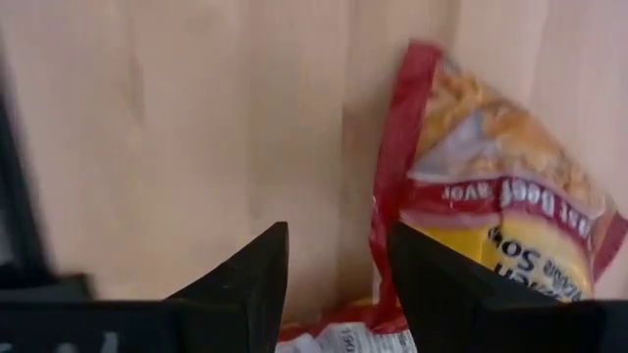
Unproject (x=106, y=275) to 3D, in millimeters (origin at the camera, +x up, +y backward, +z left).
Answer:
(-48, -154, 101)

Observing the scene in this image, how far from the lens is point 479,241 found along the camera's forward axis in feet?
0.339

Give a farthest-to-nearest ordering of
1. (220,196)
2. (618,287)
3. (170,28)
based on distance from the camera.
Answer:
(618,287) → (220,196) → (170,28)

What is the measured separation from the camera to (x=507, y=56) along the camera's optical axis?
14.1cm

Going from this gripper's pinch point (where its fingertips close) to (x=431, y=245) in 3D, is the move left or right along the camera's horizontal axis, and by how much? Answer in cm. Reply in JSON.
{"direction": "right", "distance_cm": 2.1}

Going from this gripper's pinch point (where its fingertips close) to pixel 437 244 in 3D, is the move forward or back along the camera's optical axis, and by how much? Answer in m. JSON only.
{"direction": "back", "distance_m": 0.024}

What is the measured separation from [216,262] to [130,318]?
129 mm

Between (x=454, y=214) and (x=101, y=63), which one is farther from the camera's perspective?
(x=101, y=63)

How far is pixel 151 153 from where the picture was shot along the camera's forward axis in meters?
0.140

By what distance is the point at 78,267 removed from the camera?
0.152 meters

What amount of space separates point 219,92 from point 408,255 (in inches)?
3.95

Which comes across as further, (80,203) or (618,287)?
(618,287)

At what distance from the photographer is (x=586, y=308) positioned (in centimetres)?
3.9

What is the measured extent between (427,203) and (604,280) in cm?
15.4

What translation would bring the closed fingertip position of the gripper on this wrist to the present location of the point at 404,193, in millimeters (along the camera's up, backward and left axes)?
(13, -4, -23)

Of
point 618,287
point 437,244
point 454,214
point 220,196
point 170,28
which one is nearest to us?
point 437,244

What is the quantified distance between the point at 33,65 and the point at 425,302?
0.168 m

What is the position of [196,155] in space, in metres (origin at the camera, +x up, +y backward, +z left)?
(0.010, -0.142, 0.051)

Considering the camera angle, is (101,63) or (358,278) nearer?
(101,63)

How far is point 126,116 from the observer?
135 millimetres

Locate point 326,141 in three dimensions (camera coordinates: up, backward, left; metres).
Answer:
(0.017, -0.145, -0.007)

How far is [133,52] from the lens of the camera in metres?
0.129

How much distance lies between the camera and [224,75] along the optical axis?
0.134 meters

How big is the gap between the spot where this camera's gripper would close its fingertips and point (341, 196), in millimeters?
45

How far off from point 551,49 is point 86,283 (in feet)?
0.807

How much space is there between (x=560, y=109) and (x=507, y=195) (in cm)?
7.8

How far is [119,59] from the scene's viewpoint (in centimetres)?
12.9
